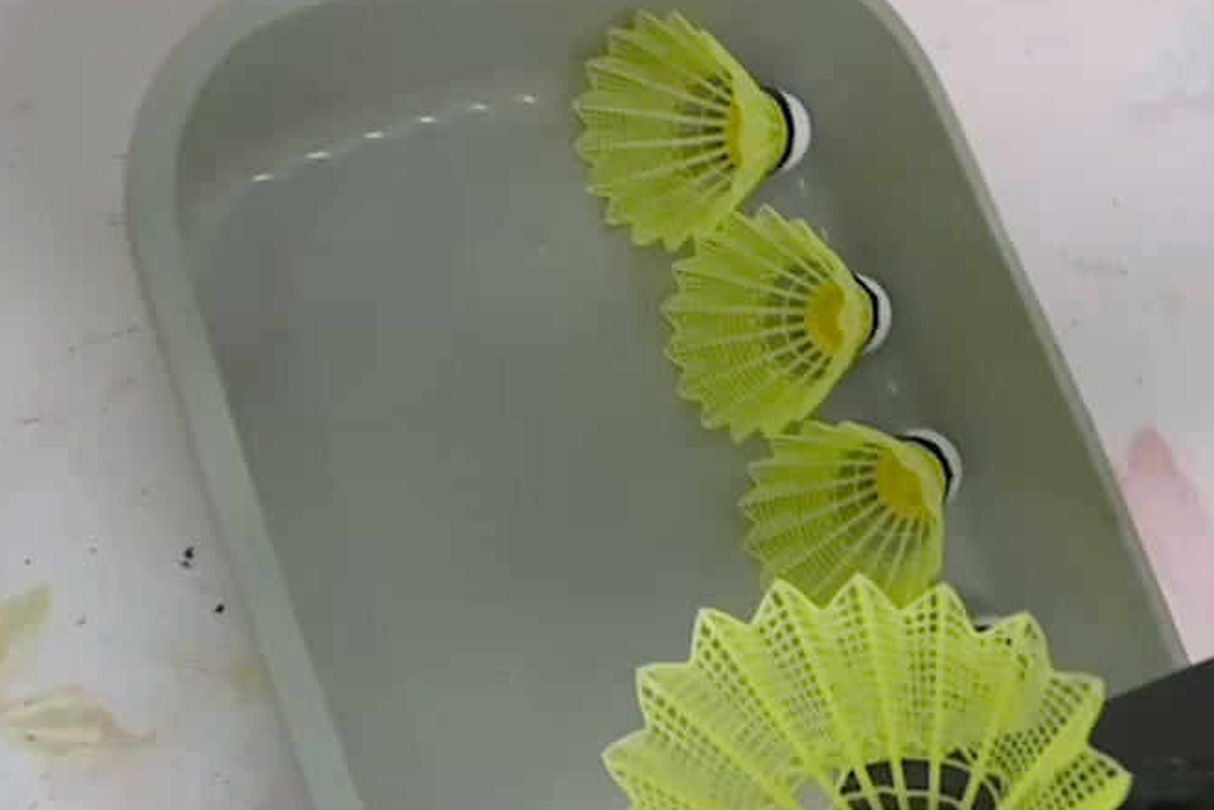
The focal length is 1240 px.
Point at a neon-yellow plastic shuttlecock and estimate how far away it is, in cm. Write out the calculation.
Pixel: (861, 775)
Edges: (625, 795), (1104, 757)
Size in pixels = sqrt((1104 - 625)**2 + (795 - 757)**2) = 481 px
Physical size ~ 7.3 cm
Distance = focal length * physical size / size in pixels = 1240 * 7.3 / 481 = 18.8 cm
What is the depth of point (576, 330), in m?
0.370
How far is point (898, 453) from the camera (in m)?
0.371
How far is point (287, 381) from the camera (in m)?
0.316
